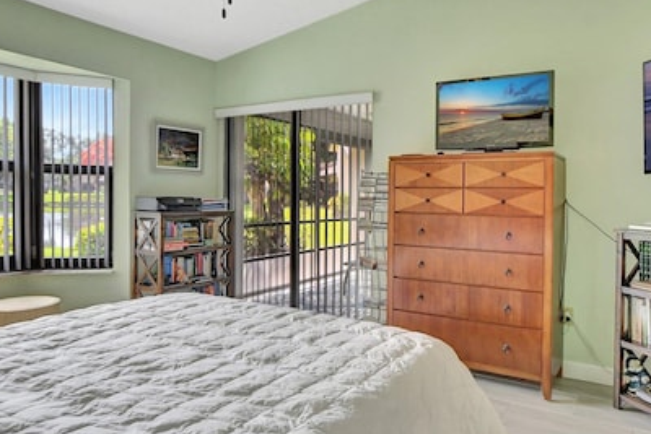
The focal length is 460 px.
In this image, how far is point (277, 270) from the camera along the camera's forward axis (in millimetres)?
4620

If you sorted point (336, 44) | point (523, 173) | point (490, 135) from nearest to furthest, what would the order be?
point (523, 173), point (490, 135), point (336, 44)

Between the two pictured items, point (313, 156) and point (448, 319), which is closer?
point (448, 319)

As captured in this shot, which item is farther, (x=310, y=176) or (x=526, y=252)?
(x=310, y=176)

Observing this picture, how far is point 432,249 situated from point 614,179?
48.7 inches

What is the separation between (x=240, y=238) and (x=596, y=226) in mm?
3220

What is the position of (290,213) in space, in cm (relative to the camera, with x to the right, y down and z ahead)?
(-31, -4, 453)

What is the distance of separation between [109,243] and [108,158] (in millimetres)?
715

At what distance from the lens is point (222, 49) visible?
4427 mm

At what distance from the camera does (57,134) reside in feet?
13.4

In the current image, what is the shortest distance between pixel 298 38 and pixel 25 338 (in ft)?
10.3

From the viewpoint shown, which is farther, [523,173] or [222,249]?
[222,249]

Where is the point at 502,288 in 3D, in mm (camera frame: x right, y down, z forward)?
(1079, 435, 2678)

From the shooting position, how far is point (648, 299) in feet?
7.43

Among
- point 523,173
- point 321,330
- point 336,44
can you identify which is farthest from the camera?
point 336,44

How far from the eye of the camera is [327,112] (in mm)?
4327

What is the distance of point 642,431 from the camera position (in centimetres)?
217

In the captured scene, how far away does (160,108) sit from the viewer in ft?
14.1

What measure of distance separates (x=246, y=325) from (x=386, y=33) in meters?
2.64

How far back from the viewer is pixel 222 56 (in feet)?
15.1

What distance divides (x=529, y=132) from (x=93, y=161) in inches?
138

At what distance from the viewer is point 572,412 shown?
2410 millimetres

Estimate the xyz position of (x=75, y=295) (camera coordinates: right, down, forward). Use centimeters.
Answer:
(-199, 63, 409)
